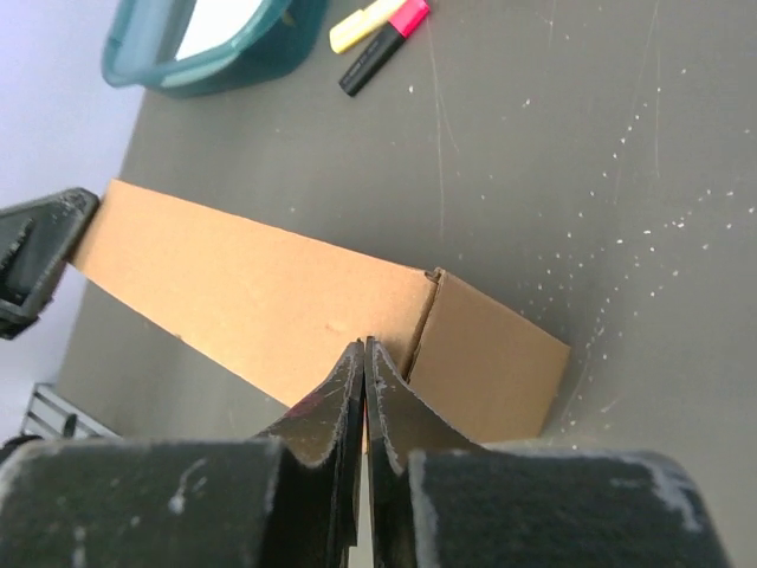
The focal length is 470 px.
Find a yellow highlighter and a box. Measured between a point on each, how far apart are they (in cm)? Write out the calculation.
Yellow highlighter: at (356, 26), depth ≈ 45.4 cm
Box: at (269, 301), depth ≈ 18.2 cm
Difference in the image plane ≈ 26.4 cm
Depth difference = 45.4 - 18.2 = 27.2 cm
Total distance = √(difference in the image plane² + depth difference²) = √(26.4² + 27.2²) = 37.9 cm
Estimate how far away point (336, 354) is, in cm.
15.8
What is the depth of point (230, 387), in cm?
45.8
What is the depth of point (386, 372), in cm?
11.4
